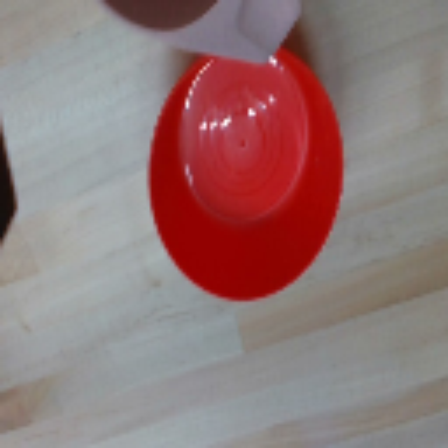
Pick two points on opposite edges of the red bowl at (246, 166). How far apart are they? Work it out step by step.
True size ≈ 11.4 cm
Edges: (152, 175), (341, 175)
Size in pixels = 341 − 152 = 189 px
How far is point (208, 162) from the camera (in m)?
0.29
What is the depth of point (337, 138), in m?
0.24
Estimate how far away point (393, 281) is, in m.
0.33
